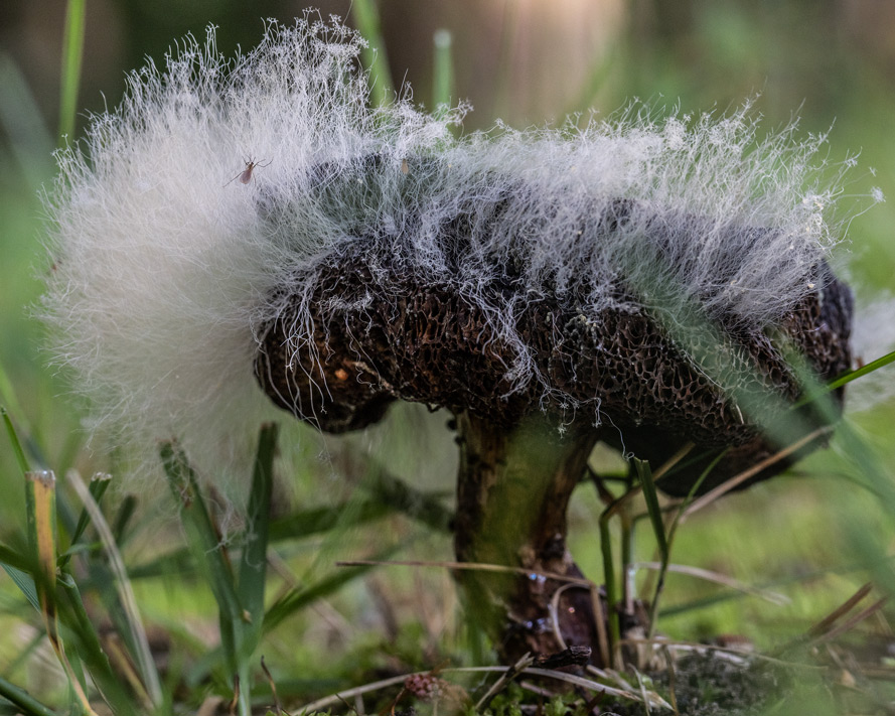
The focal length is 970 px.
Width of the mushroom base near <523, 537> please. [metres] 0.014 metres, roughly.
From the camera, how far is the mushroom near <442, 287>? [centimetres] Depth: 10.2 centimetres.
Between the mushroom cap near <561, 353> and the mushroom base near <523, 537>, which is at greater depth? The mushroom base is more distant.
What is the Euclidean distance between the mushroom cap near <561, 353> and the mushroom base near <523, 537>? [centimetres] approx 3.4 centimetres
